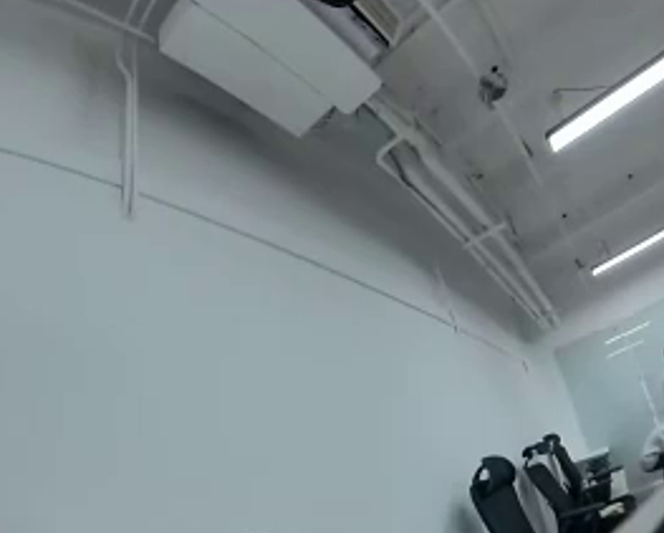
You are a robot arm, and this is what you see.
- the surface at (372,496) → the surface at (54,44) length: 2.3 metres.
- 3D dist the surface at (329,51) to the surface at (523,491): 3.2 metres.
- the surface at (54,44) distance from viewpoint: 1.3 metres.
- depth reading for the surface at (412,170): 2.5 metres.
